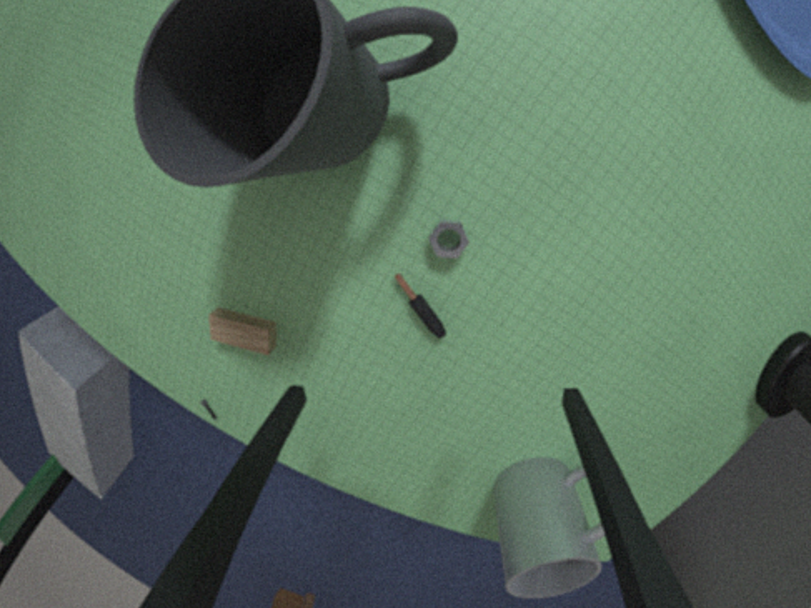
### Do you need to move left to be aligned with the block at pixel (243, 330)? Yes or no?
yes

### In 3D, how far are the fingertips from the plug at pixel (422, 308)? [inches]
3.9 inches

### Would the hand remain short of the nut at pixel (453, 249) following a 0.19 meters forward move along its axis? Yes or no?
no

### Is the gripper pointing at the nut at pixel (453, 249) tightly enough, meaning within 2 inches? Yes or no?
yes

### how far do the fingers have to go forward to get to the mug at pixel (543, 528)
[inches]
1.5 inches

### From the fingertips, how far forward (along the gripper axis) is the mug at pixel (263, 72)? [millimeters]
88 millimeters

